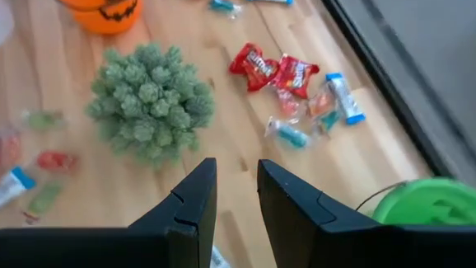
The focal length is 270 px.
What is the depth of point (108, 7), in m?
0.389
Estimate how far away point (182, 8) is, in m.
0.501
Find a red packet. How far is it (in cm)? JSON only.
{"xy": [297, 70], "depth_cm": 44.6}
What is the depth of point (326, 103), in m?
0.433
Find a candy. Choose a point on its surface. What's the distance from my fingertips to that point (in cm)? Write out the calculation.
Where the fingertips would meet: pixel (244, 174), depth ≈ 10.9 cm
Candy: pixel (354, 116), depth ≈ 42.8 cm
Ahead = object depth − fingertip depth = 42.8 − 10.9 = 31.9 cm
Right of the fingertips ≈ 20.7 cm
Down from the fingertips ≈ -3.7 cm
Total distance = √(ahead² + right² + down²) = √(31.9² + 20.7² + (-3.7)²) = 38.2 cm
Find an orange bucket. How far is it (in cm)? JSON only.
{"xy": [103, 2], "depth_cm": 37.4}
